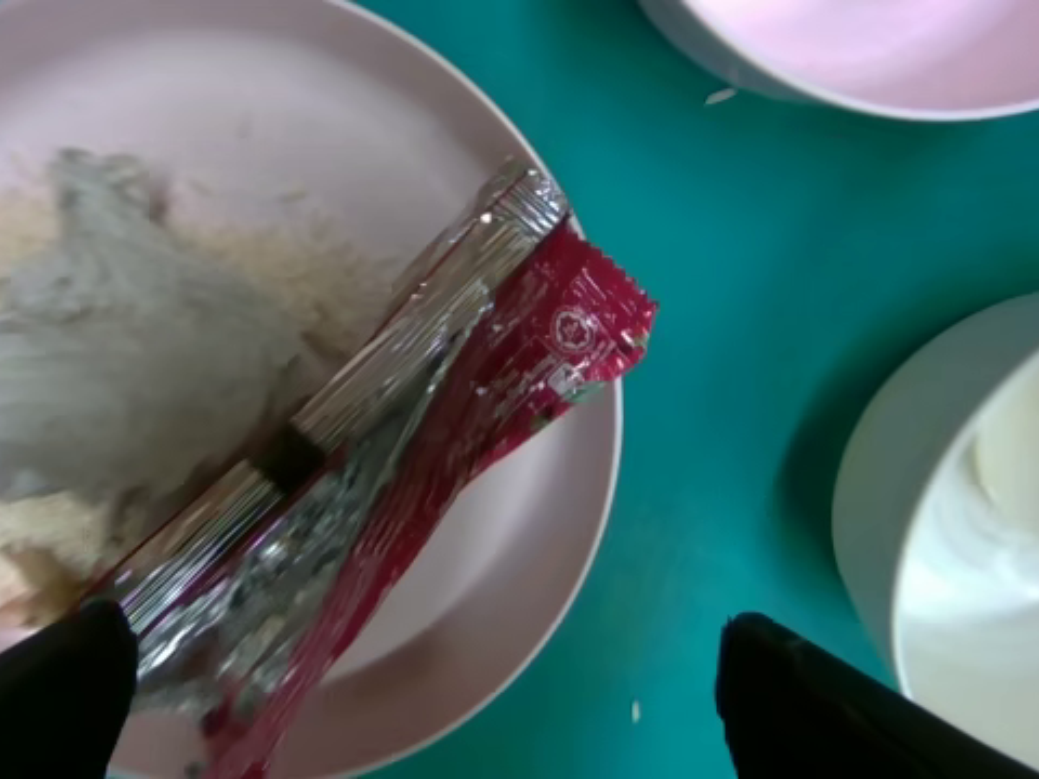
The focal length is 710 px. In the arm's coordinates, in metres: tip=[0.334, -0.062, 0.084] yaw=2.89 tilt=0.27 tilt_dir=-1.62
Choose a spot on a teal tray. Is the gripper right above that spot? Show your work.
Teal tray: pixel (823, 228)
Where the gripper would land: (435, 536)
Gap right in the picture ≈ 0.085 m
Gap up in the picture ≈ 0.059 m
Picture right, in the arm's axes = (cos(yaw), sin(yaw)) = (cos(2.89), sin(2.89)) = (-0.969, 0.249)
Picture up, in the arm's axes = (-sin(yaw), cos(yaw)) = (-0.249, -0.969)
Move = gap right · picture right + gap up · picture up = 0.085 · (-0.969, 0.249) + 0.059 · (-0.249, -0.969) = (-0.097, -0.036) m
Goal = tip + move = (0.334, -0.062) + (-0.097, -0.036) = (0.237, -0.098) m
Length of the move = √((-0.097)² + (-0.036)²) = 0.103 m
Lined up (within 0.02 m)? 0.103 ≥ 0.02, so no
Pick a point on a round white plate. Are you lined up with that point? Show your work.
Round white plate: pixel (269, 94)
Where the gripper would land: (435, 536)
Gap right in the picture ≈ -0.038 m
Gap up in the picture ≈ 0.085 m
Picture right, in the arm's axes = (cos(yaw), sin(yaw)) = (cos(2.89), sin(2.89)) = (-0.969, 0.249)
Picture up, in the arm's axes = (-sin(yaw), cos(yaw)) = (-0.249, -0.969)
Move = gap right · picture right + gap up · picture up = -0.038 · (-0.969, 0.249) + 0.085 · (-0.249, -0.969) = (0.016, -0.092) m
Goal = tip + move = (0.334, -0.062) + (0.016, -0.092) = (0.350, -0.154) m
Length of the move = √(0.016² + (-0.092)²) = 0.093 m
Lined up (within 0.02 m)? 0.093 ≥ 0.02, so no
